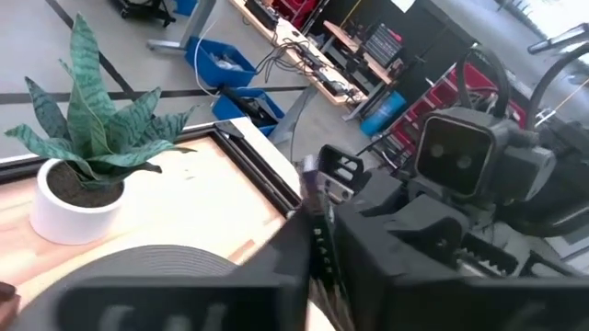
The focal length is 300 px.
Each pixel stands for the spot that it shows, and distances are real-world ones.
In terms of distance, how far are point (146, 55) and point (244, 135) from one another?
2.102 metres

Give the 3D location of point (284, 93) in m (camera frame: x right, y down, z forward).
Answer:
(-0.141, -0.875, 3.478)

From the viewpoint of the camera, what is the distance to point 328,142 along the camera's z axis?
10.926 ft

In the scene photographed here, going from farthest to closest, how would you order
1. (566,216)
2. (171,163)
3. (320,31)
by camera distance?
1. (320,31)
2. (171,163)
3. (566,216)

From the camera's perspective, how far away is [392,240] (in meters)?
0.075

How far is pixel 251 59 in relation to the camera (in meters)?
3.304

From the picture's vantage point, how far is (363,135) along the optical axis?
4.305 m

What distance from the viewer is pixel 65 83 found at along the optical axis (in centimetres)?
163.6

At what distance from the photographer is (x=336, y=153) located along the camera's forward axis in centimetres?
23.4

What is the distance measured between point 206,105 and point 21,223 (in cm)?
216.5

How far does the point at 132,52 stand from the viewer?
2279 mm

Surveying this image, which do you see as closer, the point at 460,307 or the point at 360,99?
the point at 460,307

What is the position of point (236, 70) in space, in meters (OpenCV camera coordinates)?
(-0.527, -0.850, 2.580)

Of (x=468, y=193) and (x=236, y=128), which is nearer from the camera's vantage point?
(x=468, y=193)

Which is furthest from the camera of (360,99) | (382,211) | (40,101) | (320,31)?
(320,31)

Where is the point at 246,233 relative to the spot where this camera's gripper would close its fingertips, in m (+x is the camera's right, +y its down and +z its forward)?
(-0.106, 0.105, 0.454)

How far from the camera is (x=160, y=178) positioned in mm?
530

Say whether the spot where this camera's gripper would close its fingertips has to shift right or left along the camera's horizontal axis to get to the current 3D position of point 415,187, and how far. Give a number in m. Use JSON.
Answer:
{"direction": "right", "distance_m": 0.068}

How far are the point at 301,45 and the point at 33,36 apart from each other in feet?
5.388

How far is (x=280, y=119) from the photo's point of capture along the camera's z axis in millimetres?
2535

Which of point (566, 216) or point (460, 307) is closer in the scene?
point (460, 307)

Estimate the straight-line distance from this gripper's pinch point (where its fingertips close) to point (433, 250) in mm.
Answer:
84

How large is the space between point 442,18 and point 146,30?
3.665m

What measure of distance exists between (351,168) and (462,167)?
7.8 cm

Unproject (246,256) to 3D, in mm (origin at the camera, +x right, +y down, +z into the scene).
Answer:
(-90, 156, 529)

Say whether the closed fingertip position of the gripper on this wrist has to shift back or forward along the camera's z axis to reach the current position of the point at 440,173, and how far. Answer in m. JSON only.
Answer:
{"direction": "forward", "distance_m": 0.084}

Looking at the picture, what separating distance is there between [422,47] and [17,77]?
4.289m
